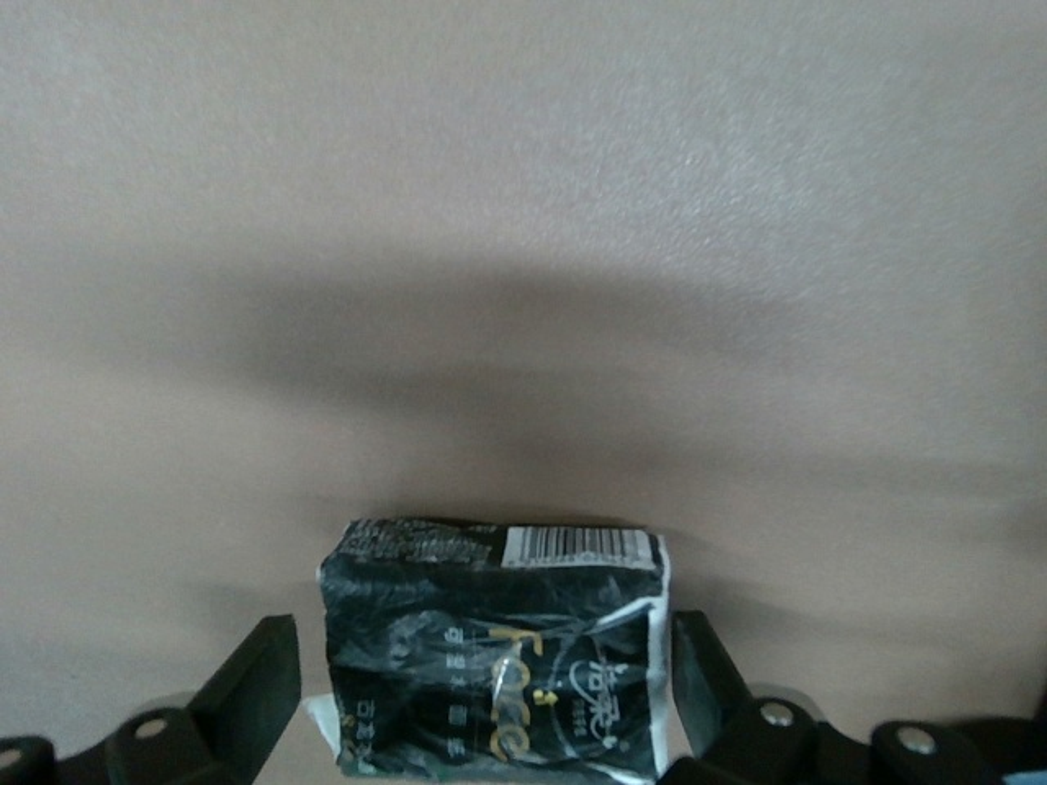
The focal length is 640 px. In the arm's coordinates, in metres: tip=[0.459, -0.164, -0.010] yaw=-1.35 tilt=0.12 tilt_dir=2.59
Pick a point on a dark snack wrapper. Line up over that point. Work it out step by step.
Dark snack wrapper: pixel (491, 638)
Going straight down, the gripper lands at: (485, 625)
Gap right in the picture ≈ 0.006 m
Gap up in the picture ≈ 0.014 m (as if seen from straight overhead; perspective puts the point's pixel below the landing spot)
Picture right, in the arm's axes = (cos(yaw), sin(yaw)) = (cos(-1.35), sin(-1.35)) = (0.219, -0.976)
Picture up, in the arm's axes = (-sin(yaw), cos(yaw)) = (0.976, 0.219)
Move = gap right · picture right + gap up · picture up = 0.006 · (0.219, -0.976) + 0.014 · (0.976, 0.219) = (0.015, -0.003) m
Goal = tip + move = (0.459, -0.164) + (0.015, -0.003) = (0.474, -0.167) m
Length of the move = √(0.015² + (-0.003)²) = 0.015 m
Lined up before moving (within 0.02 m)? 0.015 < 0.02, so yes
